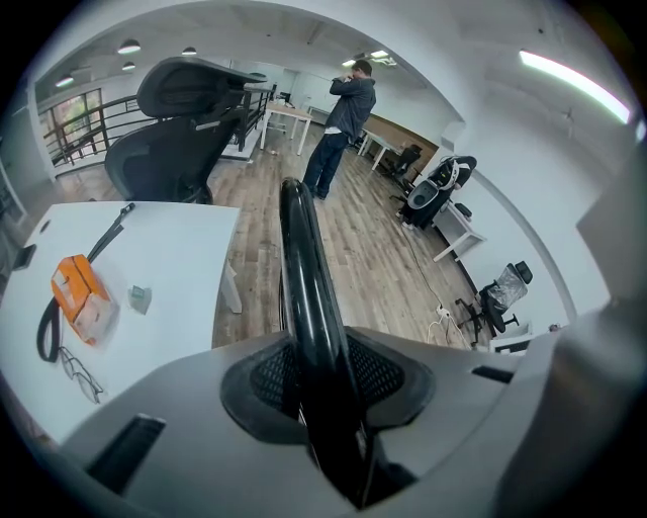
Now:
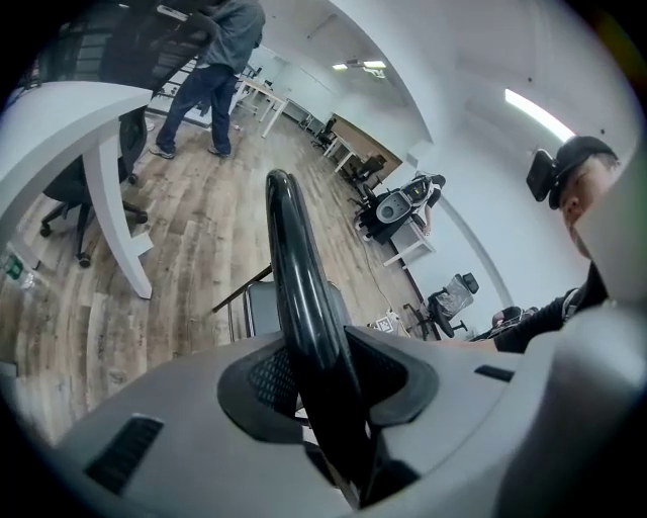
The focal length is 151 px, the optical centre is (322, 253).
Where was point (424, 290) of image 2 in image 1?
[478, 284]
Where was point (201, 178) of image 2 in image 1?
[259, 211]
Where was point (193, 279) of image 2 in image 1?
[271, 295]
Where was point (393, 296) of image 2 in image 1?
[444, 293]
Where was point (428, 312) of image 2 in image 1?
[480, 306]
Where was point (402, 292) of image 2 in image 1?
[454, 288]
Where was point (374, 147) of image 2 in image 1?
[407, 136]
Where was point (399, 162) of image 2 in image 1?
[435, 148]
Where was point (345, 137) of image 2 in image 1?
[375, 131]
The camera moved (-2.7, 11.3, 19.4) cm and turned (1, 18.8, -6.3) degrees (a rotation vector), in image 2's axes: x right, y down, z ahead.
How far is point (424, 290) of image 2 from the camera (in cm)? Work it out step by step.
Match in image 1: (478, 284)
Lens distortion: too large to triangulate
Estimated depth ≈ 255.5 cm
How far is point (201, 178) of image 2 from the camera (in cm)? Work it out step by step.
Match in image 1: (259, 211)
Lens distortion: too large to triangulate
Estimated depth ≈ 96.7 cm
